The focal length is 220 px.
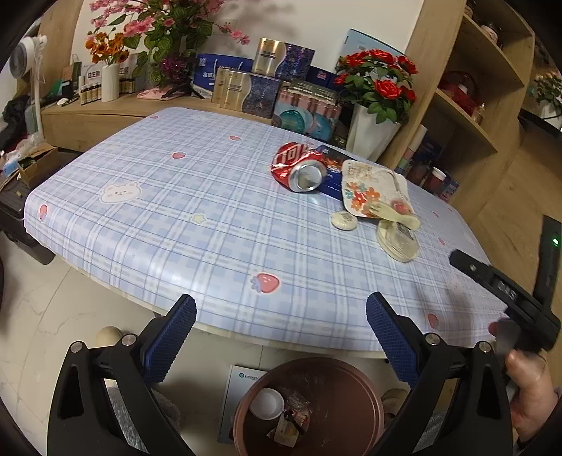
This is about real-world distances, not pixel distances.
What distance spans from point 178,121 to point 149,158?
22.5cm

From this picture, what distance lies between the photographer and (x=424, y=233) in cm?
41.6

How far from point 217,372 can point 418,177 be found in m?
0.990

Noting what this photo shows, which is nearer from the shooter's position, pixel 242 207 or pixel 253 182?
pixel 242 207

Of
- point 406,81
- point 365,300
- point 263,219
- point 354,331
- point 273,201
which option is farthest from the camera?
point 406,81

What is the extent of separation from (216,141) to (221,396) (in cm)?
66.0

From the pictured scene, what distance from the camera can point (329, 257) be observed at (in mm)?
275

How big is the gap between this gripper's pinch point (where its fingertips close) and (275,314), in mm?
88

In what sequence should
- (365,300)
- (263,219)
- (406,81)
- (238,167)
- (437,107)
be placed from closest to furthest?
(365,300) < (263,219) < (238,167) < (406,81) < (437,107)

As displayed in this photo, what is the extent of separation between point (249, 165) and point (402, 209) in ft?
0.986

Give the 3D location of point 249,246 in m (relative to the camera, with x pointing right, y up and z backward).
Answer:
(-0.035, -0.015, -0.251)

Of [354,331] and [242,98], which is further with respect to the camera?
[242,98]

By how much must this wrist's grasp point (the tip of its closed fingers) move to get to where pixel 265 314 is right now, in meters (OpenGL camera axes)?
(-0.013, -0.046, -0.073)

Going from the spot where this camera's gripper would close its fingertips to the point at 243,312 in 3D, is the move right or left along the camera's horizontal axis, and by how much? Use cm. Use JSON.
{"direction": "left", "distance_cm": 3.5}

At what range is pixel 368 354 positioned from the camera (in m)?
0.211

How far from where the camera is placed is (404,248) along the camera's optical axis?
29.3cm

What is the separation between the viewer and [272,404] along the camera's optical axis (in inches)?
15.41

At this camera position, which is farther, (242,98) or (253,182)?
(242,98)

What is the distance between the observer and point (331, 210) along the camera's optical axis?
1.160 feet

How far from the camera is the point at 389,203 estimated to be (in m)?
0.358

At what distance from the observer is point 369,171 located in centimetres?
37.3

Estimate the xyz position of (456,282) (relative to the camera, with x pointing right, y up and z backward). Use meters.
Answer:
(0.366, -0.101, -0.328)

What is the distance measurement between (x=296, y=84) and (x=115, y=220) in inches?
29.49

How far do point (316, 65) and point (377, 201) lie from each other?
791 mm

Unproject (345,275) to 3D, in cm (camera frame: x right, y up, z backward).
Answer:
(8.4, -5.4, -26.0)

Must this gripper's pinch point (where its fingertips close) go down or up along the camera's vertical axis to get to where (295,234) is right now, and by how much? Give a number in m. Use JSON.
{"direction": "up", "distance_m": 0.033}

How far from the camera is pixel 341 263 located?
0.273 meters
